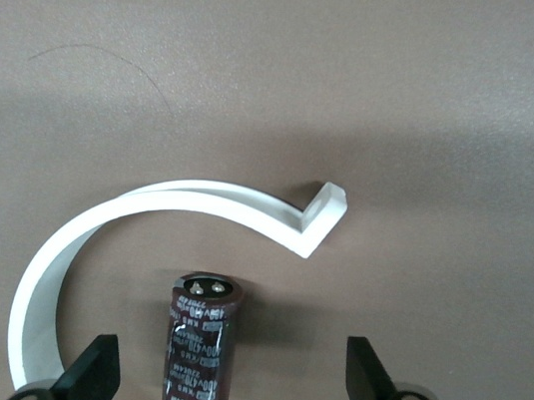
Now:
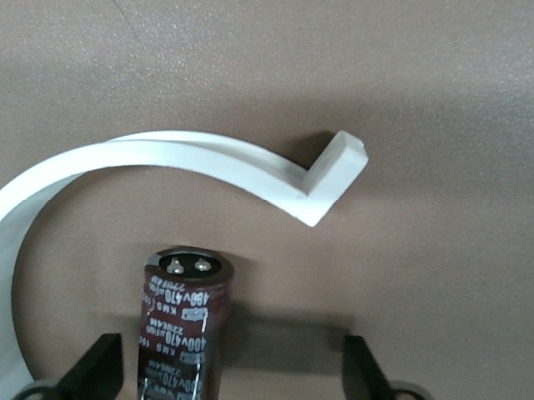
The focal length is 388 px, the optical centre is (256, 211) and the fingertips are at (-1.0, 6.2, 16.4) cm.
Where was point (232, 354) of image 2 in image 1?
[240, 362]
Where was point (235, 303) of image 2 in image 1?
[244, 317]
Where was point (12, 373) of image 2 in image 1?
[53, 375]
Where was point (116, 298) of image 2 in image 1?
[144, 314]
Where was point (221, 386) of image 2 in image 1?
[231, 388]
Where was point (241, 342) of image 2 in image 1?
[248, 351]
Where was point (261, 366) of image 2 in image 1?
[264, 372]
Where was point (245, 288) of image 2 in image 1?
[252, 305]
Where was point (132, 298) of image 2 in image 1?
[158, 314]
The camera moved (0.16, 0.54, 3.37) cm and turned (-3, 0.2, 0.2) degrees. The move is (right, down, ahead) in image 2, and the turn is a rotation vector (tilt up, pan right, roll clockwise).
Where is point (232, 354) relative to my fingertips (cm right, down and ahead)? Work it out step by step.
Match in image 1: (240, 362)
Lens distortion: small
Corrected for the turn = (240, 362) rotated by (3, -0.2, -0.2) degrees = (239, 339)
Disparity in y = 339 - 354 = -15 px
Pixels from centre = 339 - 211 = 128 px
Depth = (focal length * move down - pixels from centre * move ahead) / disparity = (388 * 0.54 - 128 * 3.37) / (-15) = (209.52 - 431.36) / (-15) = -221.84 / (-15) = 14.8 cm
Right of the camera = (x - centre x) * depth / focal length = (232 - 256) * 14.8 / 388 = -0.9 cm
Down from the camera = (y - centre y) * depth / focal length = (354 - 211) * 14.8 / 388 = 5.5 cm
From the fingertips = (right, down, depth) - fingertips = (-0.9, 5.5, 14.8) - (-1.0, 6.2, 16.4) = (0.1, -0.7, -1.6) cm
Between the fingers? yes
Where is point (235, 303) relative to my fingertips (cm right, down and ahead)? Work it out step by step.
Match in image 1: (244, 317)
Lens distortion: small
Corrected for the turn = (244, 317) rotated by (3, -0.2, -0.2) degrees = (243, 296)
Disparity in x = 243 - 235 = 8 px, too small to triangulate
Estimated depth ≈ 14.9 cm
Right of the camera = (x - centre x) * depth / focal length = (235 - 256) * 14.9 / 388 = -0.8 cm
Down from the camera = (y - centre y) * depth / focal length = (303 - 211) * 14.9 / 388 = 3.5 cm
From the fingertips = (right, down, depth) - fingertips = (-0.8, 3.5, 14.9) - (-1.0, 6.2, 16.4) = (0.2, -2.7, -1.5) cm
Between the fingers? no
